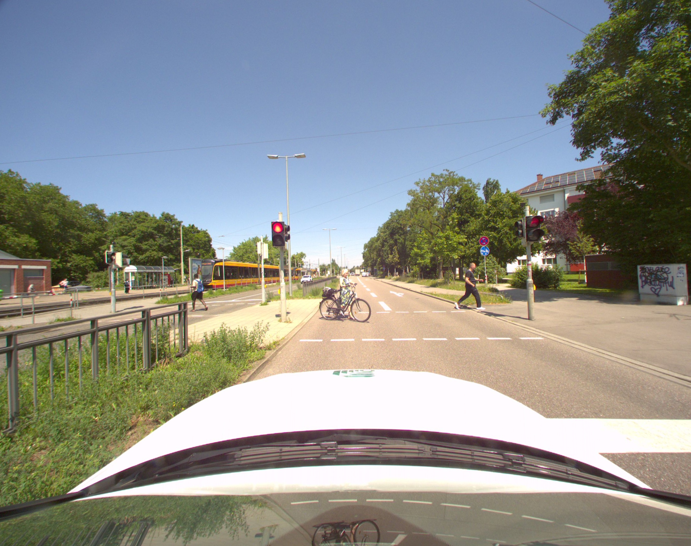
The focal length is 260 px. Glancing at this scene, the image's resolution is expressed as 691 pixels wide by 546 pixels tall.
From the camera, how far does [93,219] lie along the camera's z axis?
2546 inches

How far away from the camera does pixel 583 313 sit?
791 centimetres

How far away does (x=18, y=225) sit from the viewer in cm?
4416

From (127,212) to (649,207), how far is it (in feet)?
241

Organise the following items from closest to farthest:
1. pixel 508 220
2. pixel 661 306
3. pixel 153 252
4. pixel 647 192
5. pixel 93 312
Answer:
1. pixel 661 306
2. pixel 647 192
3. pixel 93 312
4. pixel 508 220
5. pixel 153 252

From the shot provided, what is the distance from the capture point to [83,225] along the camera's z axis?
204 feet

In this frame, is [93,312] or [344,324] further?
[93,312]

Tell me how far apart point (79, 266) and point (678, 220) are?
292 ft

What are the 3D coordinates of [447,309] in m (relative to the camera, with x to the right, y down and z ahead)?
(3.85, 1.50, 10.24)

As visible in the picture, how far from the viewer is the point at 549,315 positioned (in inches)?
315

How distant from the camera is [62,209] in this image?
5745 centimetres

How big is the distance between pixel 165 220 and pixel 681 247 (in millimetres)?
68454

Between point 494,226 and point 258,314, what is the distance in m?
29.3

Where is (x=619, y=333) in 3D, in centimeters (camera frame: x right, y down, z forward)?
(598, 136, 575)

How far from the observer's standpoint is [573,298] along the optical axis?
11.2 metres

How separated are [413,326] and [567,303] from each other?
23.9 ft

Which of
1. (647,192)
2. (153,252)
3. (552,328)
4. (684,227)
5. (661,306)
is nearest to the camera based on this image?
(552,328)

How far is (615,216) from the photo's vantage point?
36.1 feet

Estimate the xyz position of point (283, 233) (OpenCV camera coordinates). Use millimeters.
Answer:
(-1966, -1118, 7638)

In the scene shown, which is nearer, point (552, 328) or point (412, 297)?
point (552, 328)

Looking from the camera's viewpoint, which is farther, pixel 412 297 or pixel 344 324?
pixel 412 297

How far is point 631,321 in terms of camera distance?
21.6 feet

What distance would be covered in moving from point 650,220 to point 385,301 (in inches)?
452
